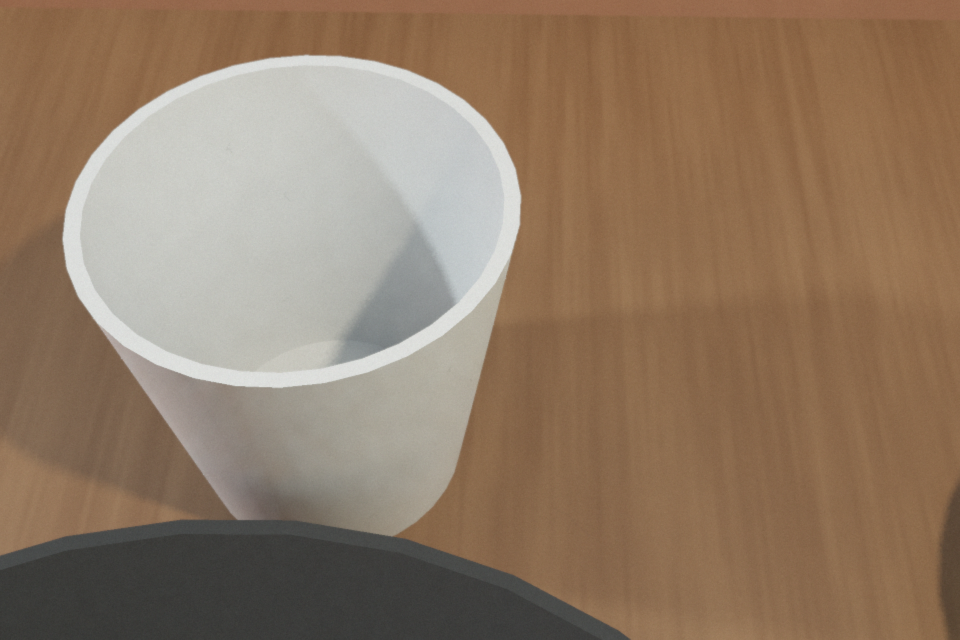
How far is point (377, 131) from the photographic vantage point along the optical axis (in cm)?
27.0

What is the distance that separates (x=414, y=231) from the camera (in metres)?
0.282

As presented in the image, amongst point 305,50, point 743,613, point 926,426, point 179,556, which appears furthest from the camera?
point 305,50

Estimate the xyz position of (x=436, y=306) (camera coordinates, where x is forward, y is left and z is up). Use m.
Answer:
(0.289, 0.010, 0.003)

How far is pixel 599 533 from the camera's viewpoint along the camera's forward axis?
28.3 centimetres

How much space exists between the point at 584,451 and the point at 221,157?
10.6 cm

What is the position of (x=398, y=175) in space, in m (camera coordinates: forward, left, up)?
(0.275, 0.018, 0.031)

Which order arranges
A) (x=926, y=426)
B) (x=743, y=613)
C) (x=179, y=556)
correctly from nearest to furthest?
1. (x=179, y=556)
2. (x=743, y=613)
3. (x=926, y=426)

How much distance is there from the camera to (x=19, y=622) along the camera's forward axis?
23.3cm

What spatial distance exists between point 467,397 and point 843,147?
160 mm

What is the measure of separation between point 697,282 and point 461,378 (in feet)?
0.351

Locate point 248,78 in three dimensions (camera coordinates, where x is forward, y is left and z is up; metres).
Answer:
(0.261, 0.047, 0.049)

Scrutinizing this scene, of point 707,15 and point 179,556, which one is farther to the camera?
point 707,15

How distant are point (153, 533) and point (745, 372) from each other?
0.149 meters

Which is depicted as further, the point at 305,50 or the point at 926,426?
the point at 305,50

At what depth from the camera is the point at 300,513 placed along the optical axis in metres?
0.261

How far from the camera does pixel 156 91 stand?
37.7 centimetres

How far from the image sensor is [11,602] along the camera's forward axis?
231mm

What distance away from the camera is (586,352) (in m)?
0.315

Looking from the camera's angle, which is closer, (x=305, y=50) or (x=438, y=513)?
(x=438, y=513)

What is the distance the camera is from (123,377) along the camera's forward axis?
0.311m

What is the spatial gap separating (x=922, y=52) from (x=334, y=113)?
0.671 feet

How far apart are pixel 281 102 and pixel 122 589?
0.338 ft
